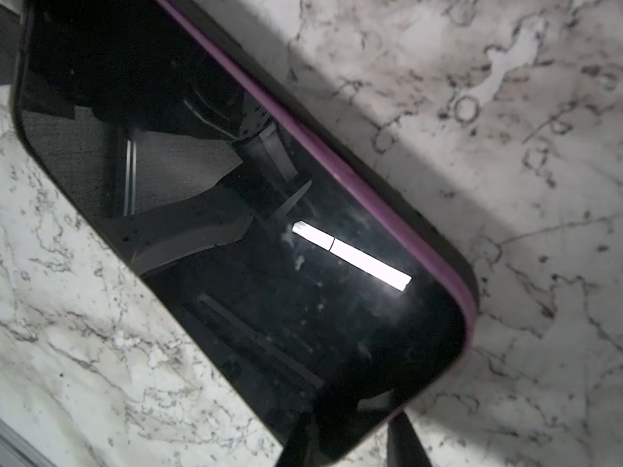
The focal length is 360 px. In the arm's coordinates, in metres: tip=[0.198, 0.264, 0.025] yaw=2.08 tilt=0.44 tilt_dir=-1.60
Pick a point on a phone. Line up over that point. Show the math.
Phone: at (243, 195)
Going straight down, the gripper lands at: (350, 431)
Offset right in the picture ≈ -0.030 m
Offset up in the picture ≈ 0.057 m
Picture right, in the arm's axes = (cos(yaw), sin(yaw)) = (cos(2.08), sin(2.08)) = (-0.487, 0.873)
Picture up, in the arm's axes = (-sin(yaw), cos(yaw)) = (-0.873, -0.487)
Move = offset right × picture right + offset up × picture up = -0.030 × (-0.487, 0.873) + 0.057 × (-0.873, -0.487) = (-0.035, -0.054) m
Target = tip + move = (0.198, 0.264) + (-0.035, -0.054) = (0.163, 0.210) m
Distance to move = √((-0.035)² + (-0.054)²) = 0.064 m
Lined up before the move (within 0.02 m)? 0.064 ≥ 0.02, so no
